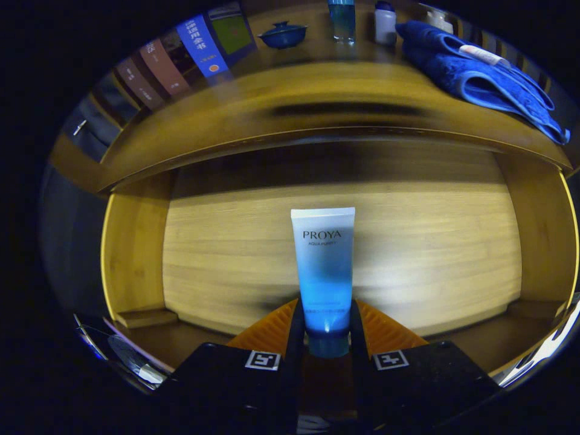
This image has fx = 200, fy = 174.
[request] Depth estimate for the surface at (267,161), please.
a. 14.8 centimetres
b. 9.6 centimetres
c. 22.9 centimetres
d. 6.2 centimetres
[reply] c.
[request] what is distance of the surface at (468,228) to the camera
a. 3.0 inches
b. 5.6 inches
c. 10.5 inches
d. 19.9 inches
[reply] b.
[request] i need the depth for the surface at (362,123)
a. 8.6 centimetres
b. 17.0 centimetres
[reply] a.
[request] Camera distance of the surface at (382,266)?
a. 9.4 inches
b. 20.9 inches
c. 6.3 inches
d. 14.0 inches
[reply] c.
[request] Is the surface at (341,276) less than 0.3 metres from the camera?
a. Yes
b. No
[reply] a.
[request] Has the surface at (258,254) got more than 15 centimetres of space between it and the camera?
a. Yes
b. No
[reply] a.
